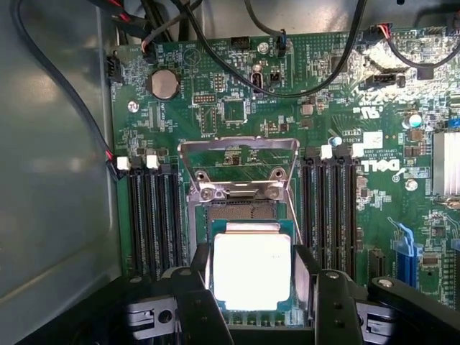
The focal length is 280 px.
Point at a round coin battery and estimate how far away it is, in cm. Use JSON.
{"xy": [163, 85], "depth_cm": 19.8}
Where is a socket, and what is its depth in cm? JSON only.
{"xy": [241, 210], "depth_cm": 20.1}
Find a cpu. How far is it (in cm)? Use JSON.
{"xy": [252, 269], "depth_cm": 13.9}
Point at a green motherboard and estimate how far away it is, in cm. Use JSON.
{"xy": [231, 108], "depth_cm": 20.2}
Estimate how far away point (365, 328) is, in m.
0.095
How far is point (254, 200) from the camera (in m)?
0.200
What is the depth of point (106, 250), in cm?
19.7
